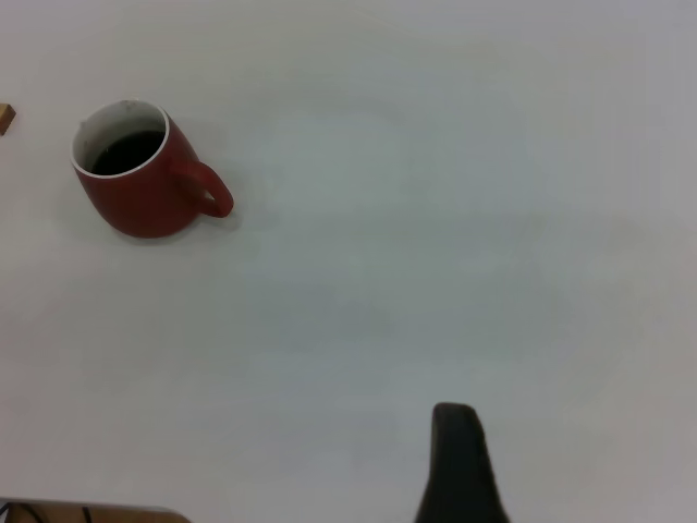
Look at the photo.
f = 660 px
1. How far should the jaws open to grab the red cup?
114 mm
2. Can you tell how far the red cup is from the camera?
504 mm
